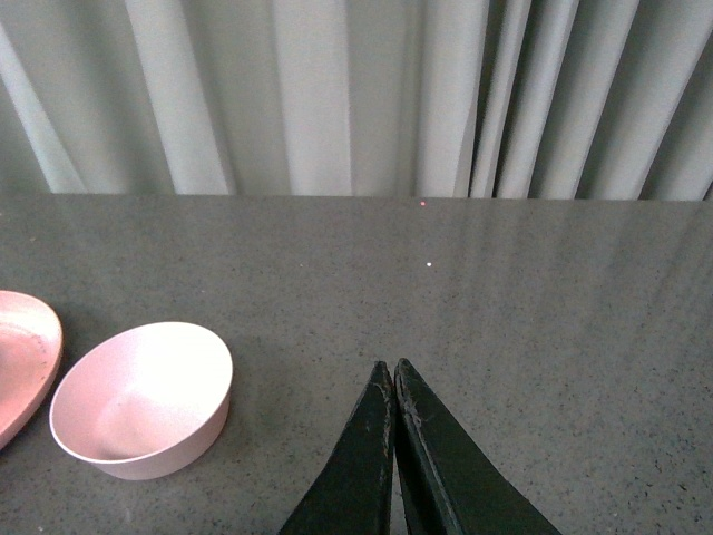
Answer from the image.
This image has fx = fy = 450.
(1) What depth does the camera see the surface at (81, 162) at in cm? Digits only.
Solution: 63.2
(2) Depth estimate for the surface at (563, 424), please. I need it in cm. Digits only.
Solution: 33.8
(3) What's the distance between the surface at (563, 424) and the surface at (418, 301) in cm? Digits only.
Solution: 17.6
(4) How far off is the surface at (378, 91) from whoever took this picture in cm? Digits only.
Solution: 56.1
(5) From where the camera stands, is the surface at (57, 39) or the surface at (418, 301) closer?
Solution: surface at (418, 301)
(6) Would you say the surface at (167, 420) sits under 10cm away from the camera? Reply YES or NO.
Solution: NO
